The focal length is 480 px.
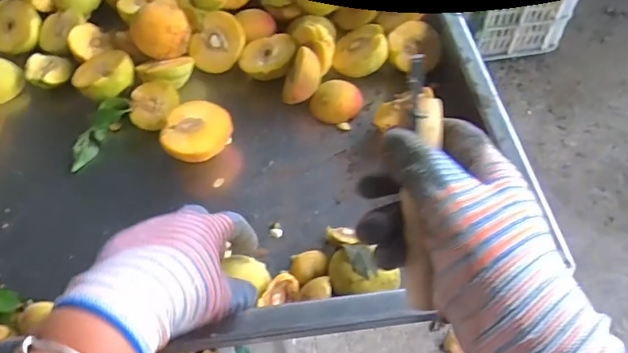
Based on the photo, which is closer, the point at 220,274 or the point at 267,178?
the point at 220,274

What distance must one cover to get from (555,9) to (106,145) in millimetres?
963

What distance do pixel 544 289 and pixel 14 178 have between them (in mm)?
514

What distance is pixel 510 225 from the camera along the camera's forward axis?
19.9 centimetres

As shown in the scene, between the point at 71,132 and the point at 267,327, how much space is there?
33.5 centimetres

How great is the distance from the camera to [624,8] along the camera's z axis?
1167mm

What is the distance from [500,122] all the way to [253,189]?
0.243m

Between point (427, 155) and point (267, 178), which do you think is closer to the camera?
point (427, 155)

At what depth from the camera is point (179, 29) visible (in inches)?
21.53

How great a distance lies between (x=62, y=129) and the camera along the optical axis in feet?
1.736

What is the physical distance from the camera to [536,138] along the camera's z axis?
100.3 centimetres

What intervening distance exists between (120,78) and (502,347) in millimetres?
482

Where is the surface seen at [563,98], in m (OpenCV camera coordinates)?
(0.547, -0.172, 1.047)

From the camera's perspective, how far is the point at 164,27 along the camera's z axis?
20.81 inches

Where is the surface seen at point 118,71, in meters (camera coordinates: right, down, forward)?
(-0.218, -0.116, 0.530)

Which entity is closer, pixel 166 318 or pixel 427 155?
pixel 427 155

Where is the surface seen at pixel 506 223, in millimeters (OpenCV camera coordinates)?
(80, 19, 199)

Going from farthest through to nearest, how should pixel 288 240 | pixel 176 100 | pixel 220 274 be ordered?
1. pixel 176 100
2. pixel 288 240
3. pixel 220 274

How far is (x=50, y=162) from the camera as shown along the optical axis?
1.678 feet

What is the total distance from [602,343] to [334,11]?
49.4 centimetres

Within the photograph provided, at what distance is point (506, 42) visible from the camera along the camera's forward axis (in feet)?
3.580

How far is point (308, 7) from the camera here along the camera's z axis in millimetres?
585

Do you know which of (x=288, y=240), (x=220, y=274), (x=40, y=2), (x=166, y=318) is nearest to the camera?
(x=166, y=318)
